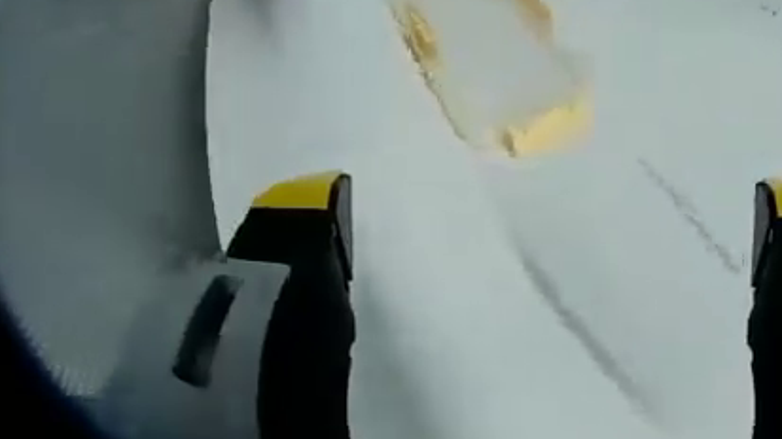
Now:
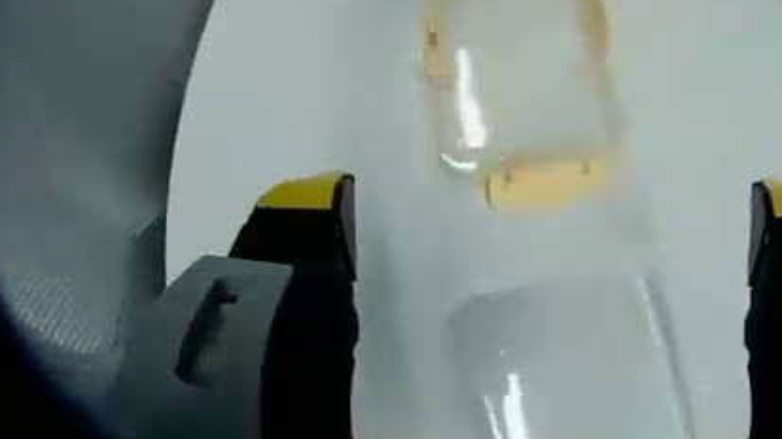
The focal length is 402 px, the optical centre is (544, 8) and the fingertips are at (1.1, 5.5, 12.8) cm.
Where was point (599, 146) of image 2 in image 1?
[576, 97]
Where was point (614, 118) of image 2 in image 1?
[576, 74]
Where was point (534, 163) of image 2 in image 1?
[535, 119]
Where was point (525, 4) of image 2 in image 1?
[477, 13]
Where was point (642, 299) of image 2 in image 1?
[665, 202]
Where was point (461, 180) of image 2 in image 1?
[486, 145]
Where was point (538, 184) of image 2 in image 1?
[542, 129]
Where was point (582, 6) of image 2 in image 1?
[520, 6]
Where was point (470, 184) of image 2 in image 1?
[491, 143]
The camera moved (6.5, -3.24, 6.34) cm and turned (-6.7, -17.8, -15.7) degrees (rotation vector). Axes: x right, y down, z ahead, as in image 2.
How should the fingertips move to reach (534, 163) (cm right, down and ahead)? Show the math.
Match in image 1: (535, 119)
Lens distortion: small
Corrected for the turn = (535, 119) rotated by (6.7, 17.8, 15.7) degrees = (636, 83)
Shift in x = 636 - 534 = 102 px
Pixels from centre = 636 - 544 = 92 px
Depth = (focal length · move right - pixels from centre · move ahead) / shift = (402 · 6.5 - 92 · 6.34) / 102 = (2613 - 583.28) / 102 = 2029.72 / 102 = 19.9 cm
Right of the camera ≈ -0.5 cm
Down from the camera ≈ 8.1 cm
Offset = (right, down, depth) - fingertips = (-0.5, 8.1, 19.9) - (1.1, 5.5, 12.8) = (-1.6, 2.6, 7.1) cm
Is that point where the fingertips would close? no
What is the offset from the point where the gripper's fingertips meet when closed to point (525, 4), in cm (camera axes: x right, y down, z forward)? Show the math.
Match in image 1: (477, 13)
Lens distortion: small
Corrected for the turn = (477, 13) rotated by (6.7, 17.8, 15.7) degrees = (609, -35)
Shift in x = 609 - 525 = 84 px
Pixels from centre = 609 - 544 = 65 px
Depth = (focal length · move right - pixels from centre · move ahead) / shift = (402 · 6.5 - 65 · 6.34) / 84 = (2613 - 412.1) / 84 = 2200.9 / 84 = 26.2 cm
Right of the camera = (x - centre x) · depth / focal length = (525 - 544) · 26.2 / 402 = -1.2 cm
Down from the camera = (y - centre y) · depth / focal length = (4 - 8) · 26.2 / 402 = -0.3 cm
Offset = (right, down, depth) - fingertips = (-1.2, -0.3, 26.2) - (1.1, 5.5, 12.8) = (-2.3, -5.8, 13.4) cm
Is that point where the fingertips would close? no
